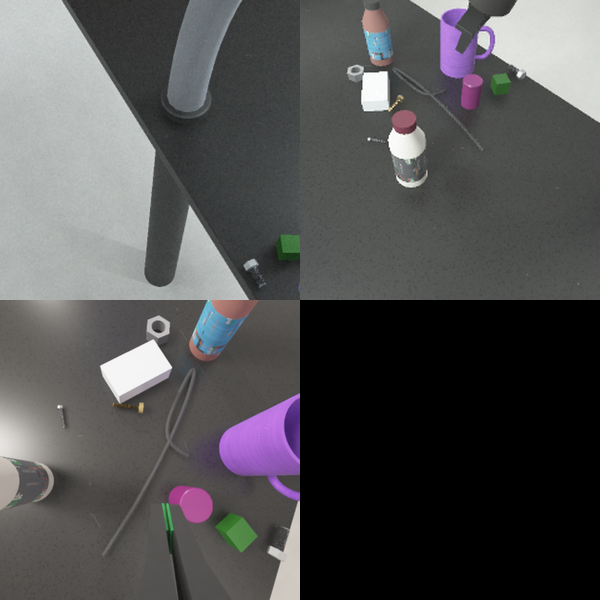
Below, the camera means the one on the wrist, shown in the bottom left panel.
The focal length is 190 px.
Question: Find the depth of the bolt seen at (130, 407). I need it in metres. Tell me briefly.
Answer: In camera coordinates, the bolt seen at (130, 407) has a depth of 0.259 m.

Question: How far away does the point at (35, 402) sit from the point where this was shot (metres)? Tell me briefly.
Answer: The distance from the camera to the point at (35, 402) is 0.254 m.

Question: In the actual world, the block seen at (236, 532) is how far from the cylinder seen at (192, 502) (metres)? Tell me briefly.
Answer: Between the block seen at (236, 532) and the cylinder seen at (192, 502), the distance is 0.080 m.

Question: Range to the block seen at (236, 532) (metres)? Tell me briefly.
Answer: From the lens, the block seen at (236, 532) is about 0.228 m away.

